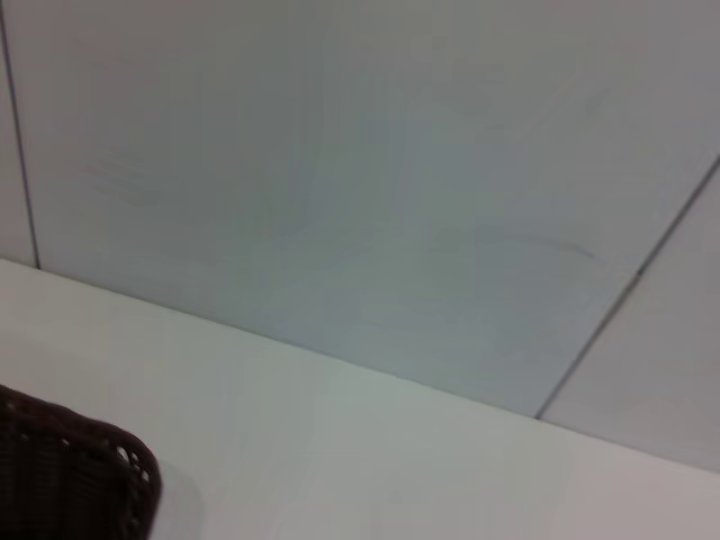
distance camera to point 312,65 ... 37.0 cm
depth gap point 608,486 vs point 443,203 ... 9.6 cm
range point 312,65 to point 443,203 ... 11.3 cm
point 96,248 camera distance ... 50.3 cm
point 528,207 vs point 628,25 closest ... point 628,25
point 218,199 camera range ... 44.8 cm
